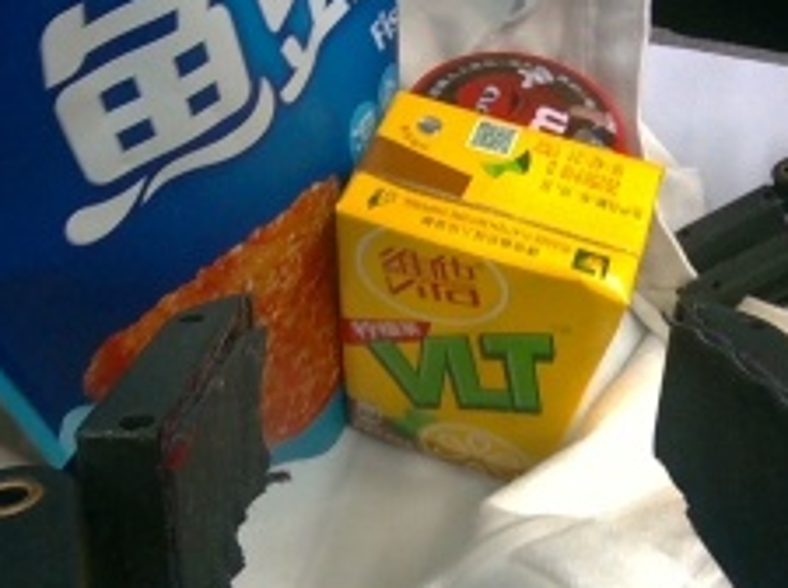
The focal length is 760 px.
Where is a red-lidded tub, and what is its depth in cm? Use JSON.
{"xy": [527, 82], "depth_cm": 23.0}
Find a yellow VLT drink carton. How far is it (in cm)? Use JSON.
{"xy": [488, 313], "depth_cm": 17.1}
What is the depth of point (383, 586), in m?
0.221
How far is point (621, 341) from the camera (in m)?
0.245
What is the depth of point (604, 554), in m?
0.135
